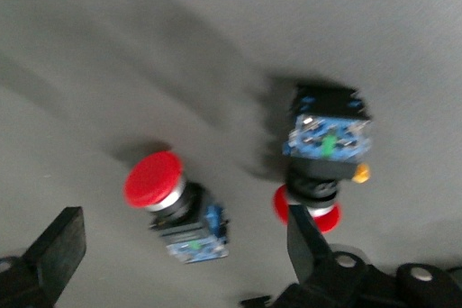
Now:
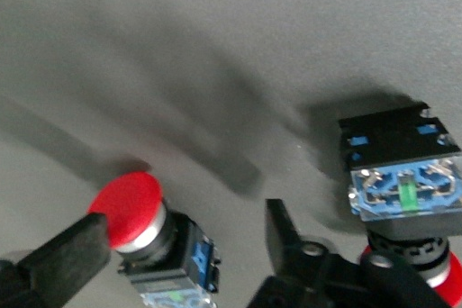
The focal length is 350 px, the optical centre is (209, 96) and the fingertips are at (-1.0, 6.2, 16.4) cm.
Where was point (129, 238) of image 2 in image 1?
[156, 201]
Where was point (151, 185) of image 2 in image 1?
[173, 162]
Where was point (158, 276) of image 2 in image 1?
[181, 229]
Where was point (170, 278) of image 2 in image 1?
[190, 230]
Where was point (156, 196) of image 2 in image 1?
[177, 170]
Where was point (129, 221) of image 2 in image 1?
[156, 189]
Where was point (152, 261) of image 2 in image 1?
[176, 217]
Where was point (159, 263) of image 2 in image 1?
[181, 219]
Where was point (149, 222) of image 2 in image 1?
[172, 189]
